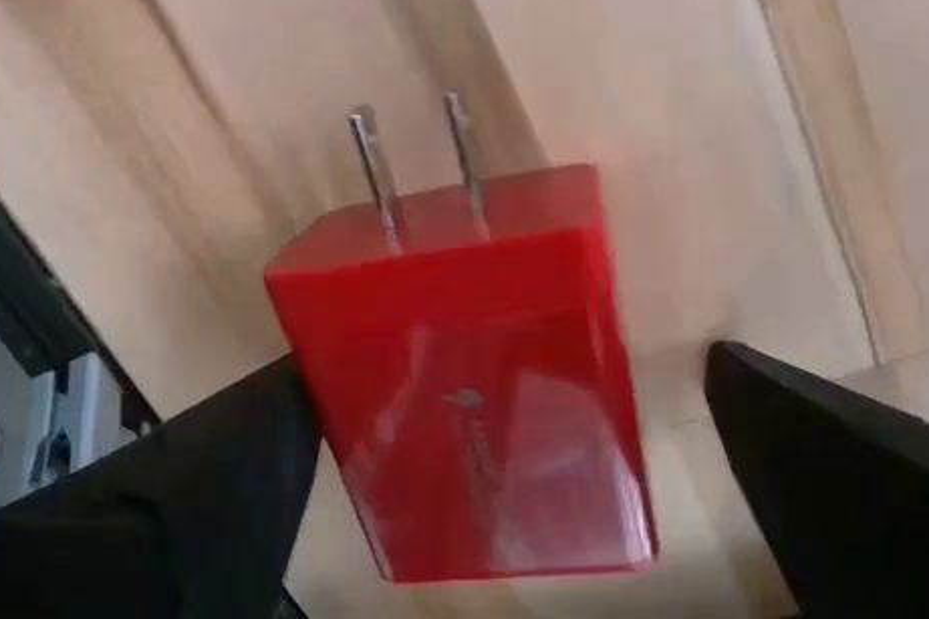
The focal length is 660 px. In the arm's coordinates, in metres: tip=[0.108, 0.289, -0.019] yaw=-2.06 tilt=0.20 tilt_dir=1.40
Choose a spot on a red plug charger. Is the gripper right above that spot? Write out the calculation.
Red plug charger: at (458, 329)
Going straight down, the gripper lands at: (534, 368)
Error right in the image ≈ -0.007 m
Error up in the image ≈ 0.022 m
Image right, in the arm's axes = (cos(yaw), sin(yaw)) = (cos(-2.06), sin(-2.06)) = (-0.470, -0.883)
Image up, in the arm's axes = (-sin(yaw), cos(yaw)) = (0.883, -0.470)
Move = error right × image right + error up × image up = -0.007 × (-0.470, -0.883) + 0.022 × (0.883, -0.470) = (0.023, -0.004) m
Target = tip + move = (0.108, 0.289) + (0.023, -0.004) = (0.131, 0.285) m
Length of the move = √(0.023² + (-0.004)²) = 0.023 m
Lined up (within 0.02 m)? 0.023 ≥ 0.02, so no
